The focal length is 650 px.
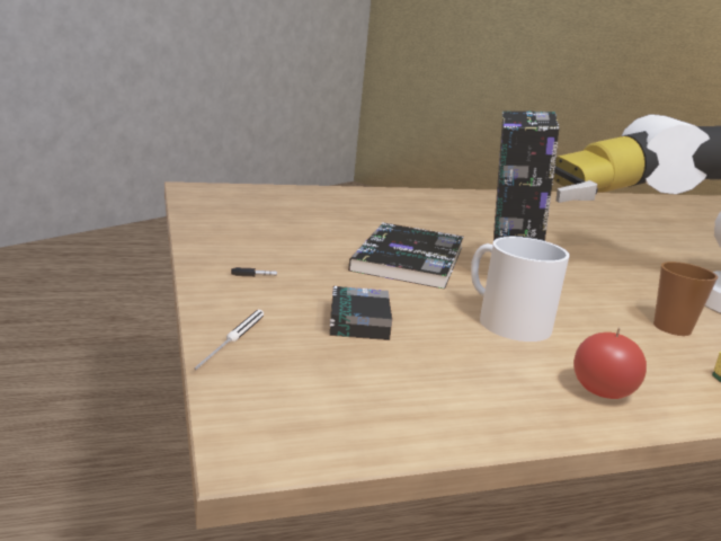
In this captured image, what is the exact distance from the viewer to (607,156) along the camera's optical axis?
919 millimetres

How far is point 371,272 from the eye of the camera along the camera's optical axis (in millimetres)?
942

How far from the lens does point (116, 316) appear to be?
2.168 meters

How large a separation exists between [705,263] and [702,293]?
396 millimetres

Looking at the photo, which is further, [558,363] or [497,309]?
[497,309]

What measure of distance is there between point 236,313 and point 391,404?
0.247 metres

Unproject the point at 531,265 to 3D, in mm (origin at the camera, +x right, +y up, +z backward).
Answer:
(197, 6, -751)

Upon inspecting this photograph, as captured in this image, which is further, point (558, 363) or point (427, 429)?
point (558, 363)

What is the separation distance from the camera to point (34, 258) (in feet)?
8.413

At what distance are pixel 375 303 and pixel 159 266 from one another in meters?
2.018

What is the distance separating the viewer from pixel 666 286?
0.836m

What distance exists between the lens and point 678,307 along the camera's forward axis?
2.723 feet

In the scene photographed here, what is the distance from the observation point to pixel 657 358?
77.5 cm

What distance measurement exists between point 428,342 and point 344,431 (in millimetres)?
213

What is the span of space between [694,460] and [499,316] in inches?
10.04

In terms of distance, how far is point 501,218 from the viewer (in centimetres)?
90.2

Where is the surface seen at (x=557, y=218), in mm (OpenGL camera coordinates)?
(412, 110, -1362)

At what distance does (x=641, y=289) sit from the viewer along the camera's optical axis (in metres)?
1.001

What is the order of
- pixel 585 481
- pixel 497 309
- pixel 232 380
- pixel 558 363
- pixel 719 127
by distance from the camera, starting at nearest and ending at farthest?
1. pixel 232 380
2. pixel 558 363
3. pixel 497 309
4. pixel 719 127
5. pixel 585 481

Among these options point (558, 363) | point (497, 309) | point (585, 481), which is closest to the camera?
point (558, 363)

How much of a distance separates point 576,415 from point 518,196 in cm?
34.3

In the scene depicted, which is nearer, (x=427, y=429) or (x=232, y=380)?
(x=427, y=429)

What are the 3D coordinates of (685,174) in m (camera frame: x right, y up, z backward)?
(0.472, 0.140, -0.945)
